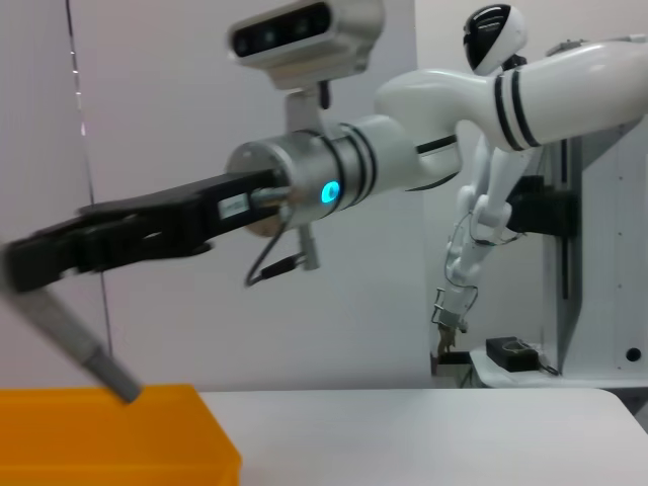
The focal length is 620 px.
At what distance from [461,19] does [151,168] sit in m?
1.927

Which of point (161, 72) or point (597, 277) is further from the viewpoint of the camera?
point (597, 277)

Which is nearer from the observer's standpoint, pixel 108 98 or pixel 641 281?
pixel 108 98

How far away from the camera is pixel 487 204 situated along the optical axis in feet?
5.897

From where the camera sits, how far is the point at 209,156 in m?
0.717

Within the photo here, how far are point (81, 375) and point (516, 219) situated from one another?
148.7 cm

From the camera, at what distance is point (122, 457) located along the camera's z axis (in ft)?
1.519

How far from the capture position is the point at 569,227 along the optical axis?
6.048ft

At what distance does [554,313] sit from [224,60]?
158.4cm

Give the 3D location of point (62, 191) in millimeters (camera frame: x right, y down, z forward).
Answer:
(-282, -60, 689)

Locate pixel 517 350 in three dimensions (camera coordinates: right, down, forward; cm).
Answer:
(64.8, 34.0, 200.2)

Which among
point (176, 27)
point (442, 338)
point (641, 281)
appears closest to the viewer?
point (176, 27)

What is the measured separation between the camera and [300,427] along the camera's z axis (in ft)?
2.100

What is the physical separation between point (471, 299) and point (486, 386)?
1.083ft

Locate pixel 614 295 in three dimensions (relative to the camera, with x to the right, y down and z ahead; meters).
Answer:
(0.870, 0.145, 1.824)

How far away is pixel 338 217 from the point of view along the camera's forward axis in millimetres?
712

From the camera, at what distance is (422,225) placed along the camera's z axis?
70.6 cm

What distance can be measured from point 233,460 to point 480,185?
174.5cm

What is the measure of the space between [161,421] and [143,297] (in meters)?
0.319

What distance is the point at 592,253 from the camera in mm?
1816

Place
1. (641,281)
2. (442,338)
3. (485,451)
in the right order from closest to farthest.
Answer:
(485,451) < (641,281) < (442,338)

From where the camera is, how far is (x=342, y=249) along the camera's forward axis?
719mm

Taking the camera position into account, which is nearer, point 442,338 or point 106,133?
point 106,133
